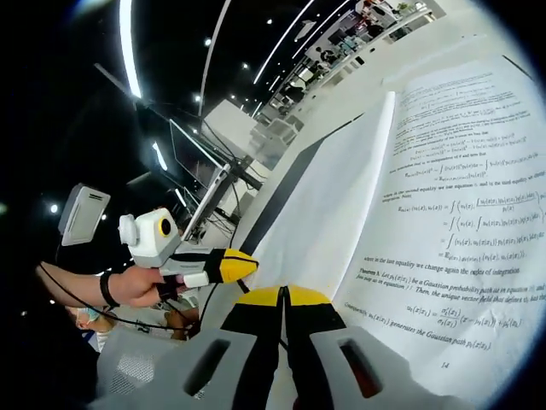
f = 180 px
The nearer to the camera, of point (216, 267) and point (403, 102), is point (403, 102).
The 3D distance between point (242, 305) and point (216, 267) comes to 14.9 centimetres.
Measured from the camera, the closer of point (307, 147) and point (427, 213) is point (427, 213).
